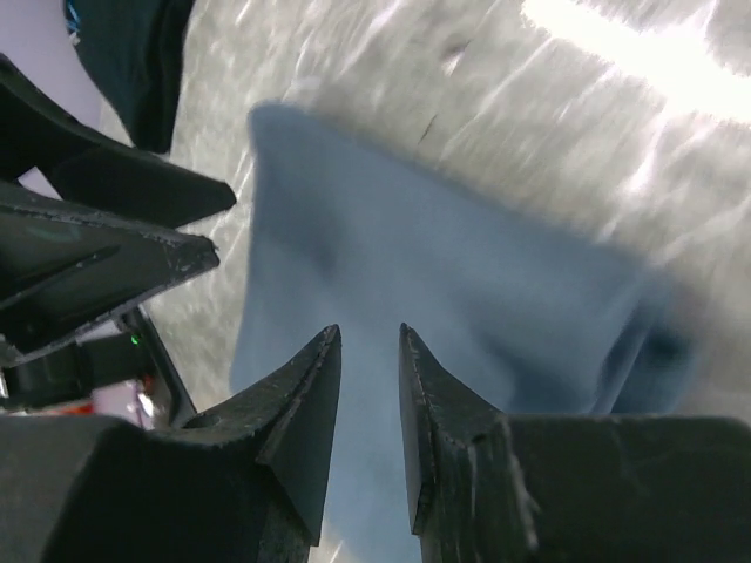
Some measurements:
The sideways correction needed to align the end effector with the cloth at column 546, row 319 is 2.6 in right.
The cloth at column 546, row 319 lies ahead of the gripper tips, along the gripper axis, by 0.8 in.
